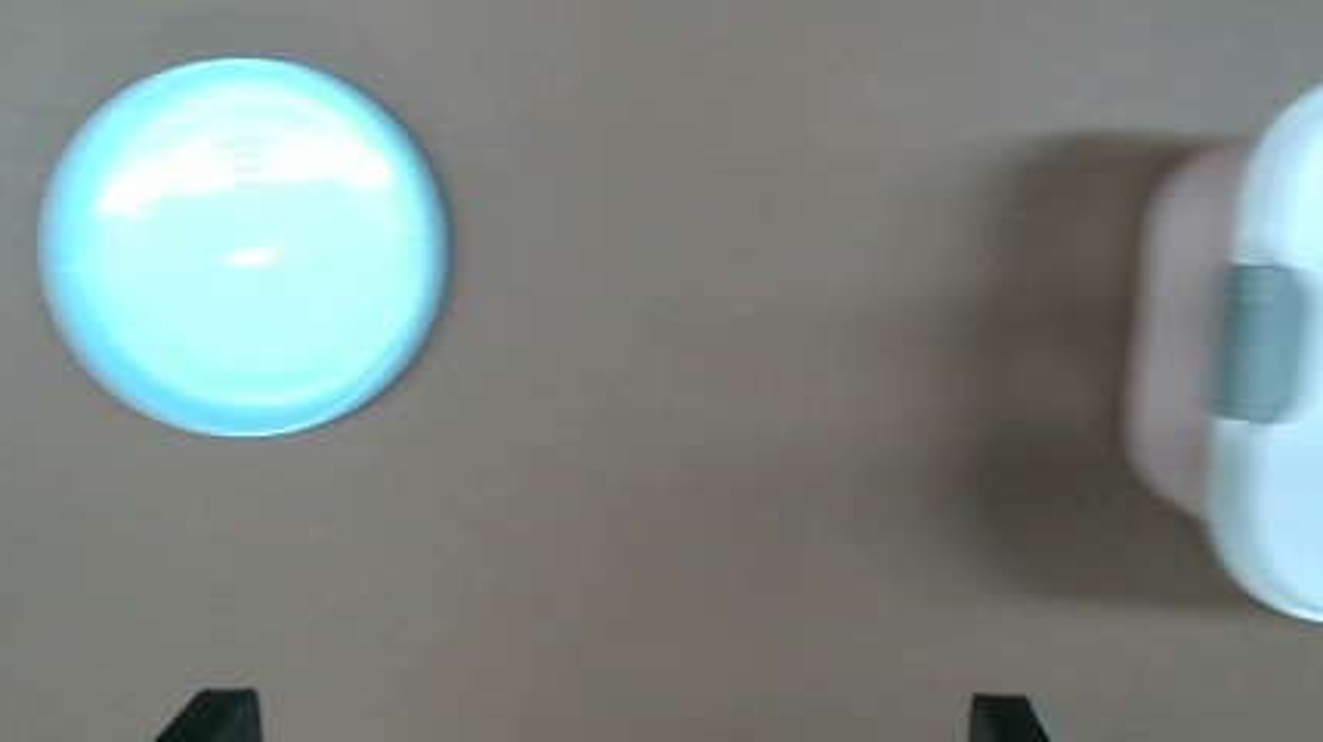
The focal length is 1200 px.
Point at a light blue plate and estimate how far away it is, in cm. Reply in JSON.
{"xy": [242, 227], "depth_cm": 60.1}
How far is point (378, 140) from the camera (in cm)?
59.6
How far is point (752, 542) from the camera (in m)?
0.641
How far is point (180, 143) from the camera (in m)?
0.594
